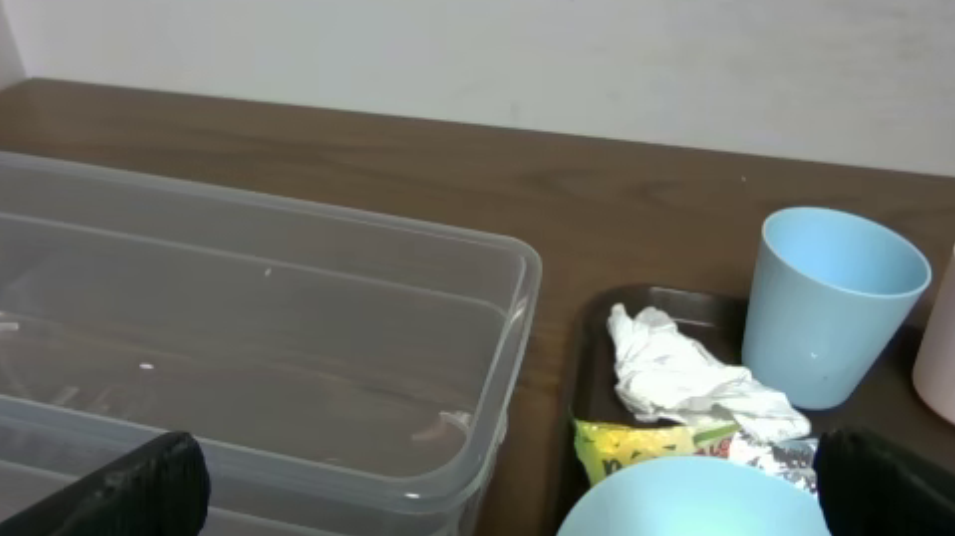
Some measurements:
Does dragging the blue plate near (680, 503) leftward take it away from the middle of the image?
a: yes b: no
b

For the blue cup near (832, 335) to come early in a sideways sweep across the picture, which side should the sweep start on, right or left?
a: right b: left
a

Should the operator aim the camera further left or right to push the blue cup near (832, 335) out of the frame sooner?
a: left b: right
a

